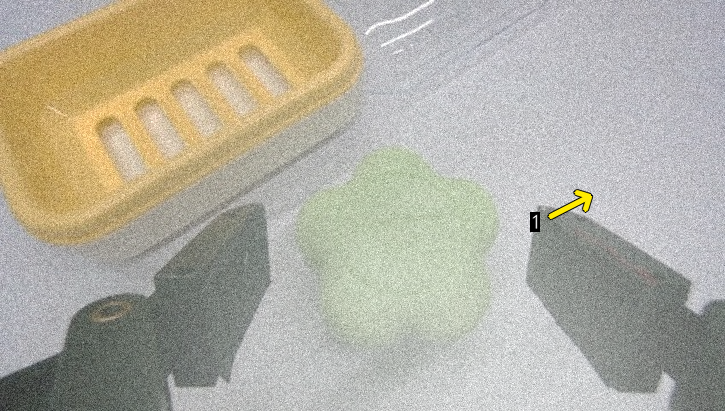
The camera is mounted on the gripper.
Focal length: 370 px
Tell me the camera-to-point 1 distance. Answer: 209 millimetres.
